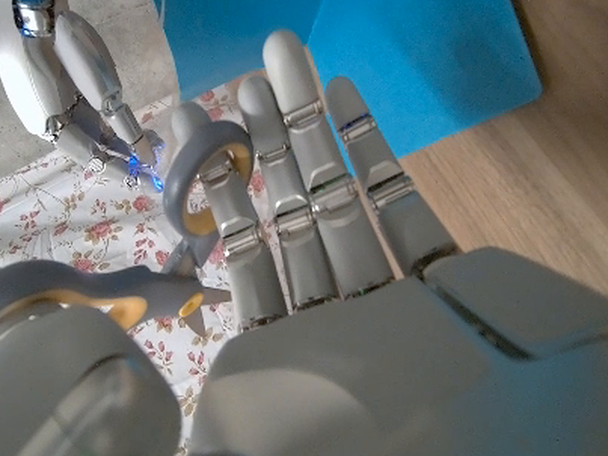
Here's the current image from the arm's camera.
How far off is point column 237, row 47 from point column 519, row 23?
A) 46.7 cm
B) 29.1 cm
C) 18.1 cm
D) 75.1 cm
C)
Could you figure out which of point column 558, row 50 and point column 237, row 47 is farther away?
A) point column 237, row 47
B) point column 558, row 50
A)
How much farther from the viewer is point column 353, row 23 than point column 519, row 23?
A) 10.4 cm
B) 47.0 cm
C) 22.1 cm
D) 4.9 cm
A)
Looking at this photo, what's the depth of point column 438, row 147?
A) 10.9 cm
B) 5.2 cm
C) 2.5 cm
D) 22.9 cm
D)
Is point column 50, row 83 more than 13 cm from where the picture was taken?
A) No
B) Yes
B)
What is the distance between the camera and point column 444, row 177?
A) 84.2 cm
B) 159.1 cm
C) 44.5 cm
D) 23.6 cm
D)
